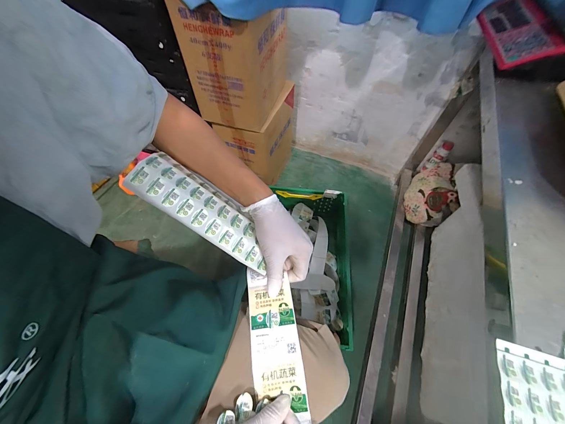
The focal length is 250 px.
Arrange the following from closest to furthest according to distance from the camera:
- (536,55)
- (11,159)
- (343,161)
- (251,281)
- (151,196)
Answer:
1. (11,159)
2. (151,196)
3. (251,281)
4. (536,55)
5. (343,161)

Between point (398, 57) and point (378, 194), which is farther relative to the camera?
point (378, 194)

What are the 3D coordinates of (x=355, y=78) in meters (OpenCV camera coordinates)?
(0.313, -0.576, 1.075)

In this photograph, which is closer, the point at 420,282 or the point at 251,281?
the point at 251,281

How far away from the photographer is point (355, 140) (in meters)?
1.342

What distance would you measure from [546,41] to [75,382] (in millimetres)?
1016

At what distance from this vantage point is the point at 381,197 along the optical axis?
51.21 inches

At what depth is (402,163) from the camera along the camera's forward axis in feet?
4.413

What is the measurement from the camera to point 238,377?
0.284 meters

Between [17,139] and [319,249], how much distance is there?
97.1 centimetres

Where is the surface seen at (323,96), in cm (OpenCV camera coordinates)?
(19.6, -55.1, 118.8)

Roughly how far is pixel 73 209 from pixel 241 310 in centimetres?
22.2

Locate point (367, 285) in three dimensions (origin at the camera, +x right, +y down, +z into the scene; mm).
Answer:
(395, 342, 1152)

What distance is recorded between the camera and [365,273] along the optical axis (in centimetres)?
118.9

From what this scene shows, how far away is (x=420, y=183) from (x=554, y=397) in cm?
97.4

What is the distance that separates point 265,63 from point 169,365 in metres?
0.831

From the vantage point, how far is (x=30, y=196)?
7.60 inches

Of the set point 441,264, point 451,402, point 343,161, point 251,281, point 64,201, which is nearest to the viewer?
point 64,201

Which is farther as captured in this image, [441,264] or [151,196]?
[441,264]

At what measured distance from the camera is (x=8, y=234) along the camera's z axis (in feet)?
0.567

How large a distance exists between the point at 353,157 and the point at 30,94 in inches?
55.61

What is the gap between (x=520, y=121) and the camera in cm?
57.5

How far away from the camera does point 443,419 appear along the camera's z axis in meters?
0.641
